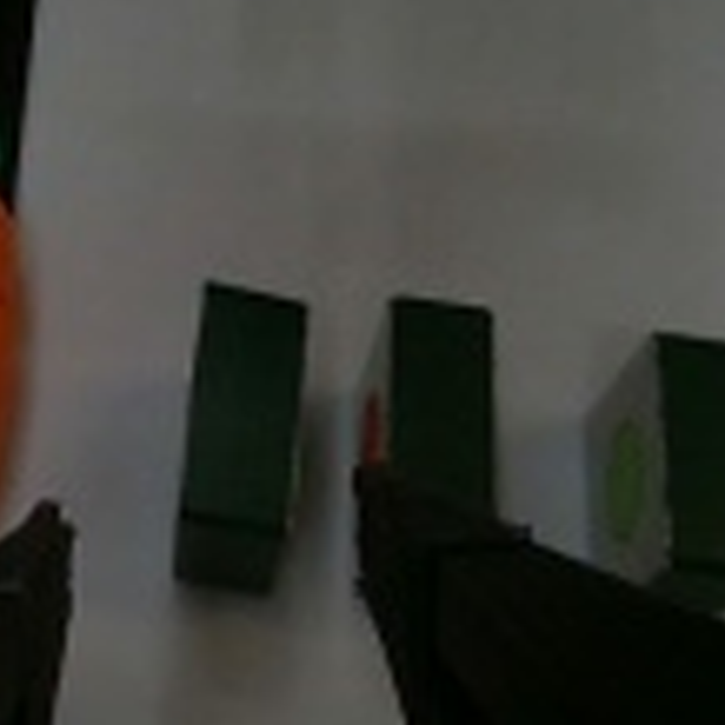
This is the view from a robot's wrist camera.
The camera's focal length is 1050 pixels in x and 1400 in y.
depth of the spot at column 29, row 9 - 27.5 cm
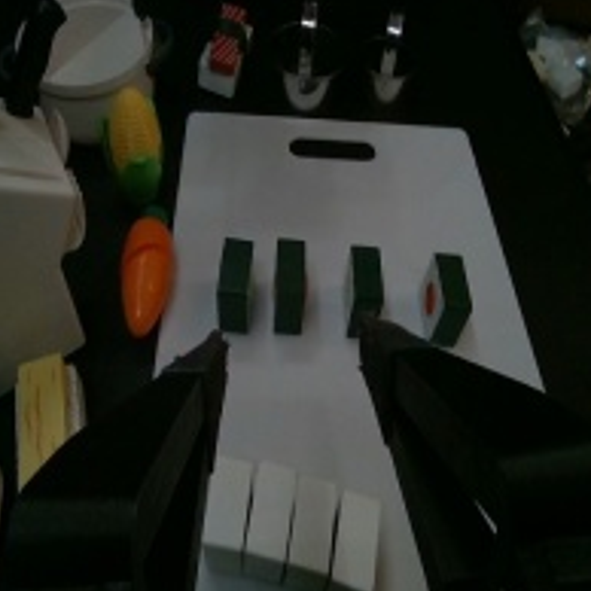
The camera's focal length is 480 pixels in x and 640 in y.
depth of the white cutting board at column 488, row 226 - 42.2 cm
